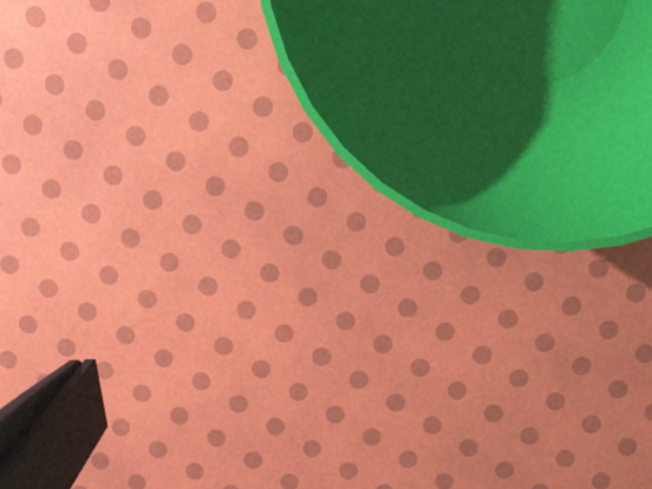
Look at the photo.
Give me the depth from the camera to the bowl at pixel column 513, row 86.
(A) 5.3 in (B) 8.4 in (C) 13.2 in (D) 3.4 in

(B) 8.4 in

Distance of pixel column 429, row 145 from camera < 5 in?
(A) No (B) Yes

(A) No

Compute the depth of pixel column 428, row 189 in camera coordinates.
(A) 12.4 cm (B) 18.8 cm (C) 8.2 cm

(B) 18.8 cm

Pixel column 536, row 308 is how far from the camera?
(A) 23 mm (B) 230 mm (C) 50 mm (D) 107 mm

(B) 230 mm

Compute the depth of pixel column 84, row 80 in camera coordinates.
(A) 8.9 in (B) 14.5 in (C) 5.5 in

(A) 8.9 in

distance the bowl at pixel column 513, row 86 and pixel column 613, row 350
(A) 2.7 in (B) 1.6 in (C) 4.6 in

(C) 4.6 in

